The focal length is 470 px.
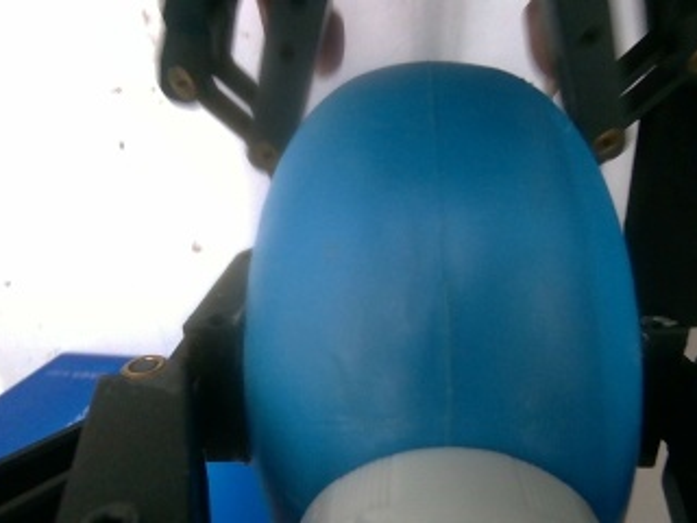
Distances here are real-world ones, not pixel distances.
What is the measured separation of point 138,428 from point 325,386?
0.025m

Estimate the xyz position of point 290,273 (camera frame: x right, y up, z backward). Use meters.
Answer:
(-0.008, -0.002, -0.070)

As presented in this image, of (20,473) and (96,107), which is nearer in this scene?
(20,473)

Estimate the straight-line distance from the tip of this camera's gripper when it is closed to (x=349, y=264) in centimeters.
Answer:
4.9

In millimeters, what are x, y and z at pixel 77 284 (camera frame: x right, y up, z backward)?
(-190, -16, -337)

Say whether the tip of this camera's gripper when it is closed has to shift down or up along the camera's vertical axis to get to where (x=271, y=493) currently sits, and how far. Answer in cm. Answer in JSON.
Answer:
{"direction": "down", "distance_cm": 2.8}

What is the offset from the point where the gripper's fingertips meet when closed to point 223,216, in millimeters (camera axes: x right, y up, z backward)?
(-92, 35, -185)

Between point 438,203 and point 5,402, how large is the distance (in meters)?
0.344

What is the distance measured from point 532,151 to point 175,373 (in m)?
0.064

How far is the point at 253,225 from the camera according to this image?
29.6 centimetres

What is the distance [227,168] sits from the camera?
0.937 feet

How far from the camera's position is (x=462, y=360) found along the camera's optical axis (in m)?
0.061

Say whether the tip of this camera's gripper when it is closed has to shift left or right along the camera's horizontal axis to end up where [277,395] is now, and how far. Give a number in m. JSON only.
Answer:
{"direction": "left", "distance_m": 0.024}

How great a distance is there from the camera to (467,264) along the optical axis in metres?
0.064

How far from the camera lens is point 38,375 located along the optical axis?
332 millimetres

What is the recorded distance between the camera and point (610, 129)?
0.086 m

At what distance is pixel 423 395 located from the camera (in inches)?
2.40

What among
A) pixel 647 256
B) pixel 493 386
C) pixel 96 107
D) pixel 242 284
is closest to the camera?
pixel 493 386

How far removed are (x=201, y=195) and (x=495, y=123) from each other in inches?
9.88

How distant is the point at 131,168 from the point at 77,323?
132 millimetres

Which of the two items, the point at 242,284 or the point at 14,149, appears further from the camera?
the point at 14,149

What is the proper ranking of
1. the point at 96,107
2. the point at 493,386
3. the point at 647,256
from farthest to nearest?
the point at 647,256
the point at 96,107
the point at 493,386

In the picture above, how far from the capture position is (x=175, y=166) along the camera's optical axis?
29.2 centimetres

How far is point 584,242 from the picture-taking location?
6.5cm

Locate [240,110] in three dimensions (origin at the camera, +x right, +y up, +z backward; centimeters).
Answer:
(-2.3, 3.3, -10.4)

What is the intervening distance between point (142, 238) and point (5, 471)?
26.6 cm

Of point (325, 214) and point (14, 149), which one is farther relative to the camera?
point (14, 149)
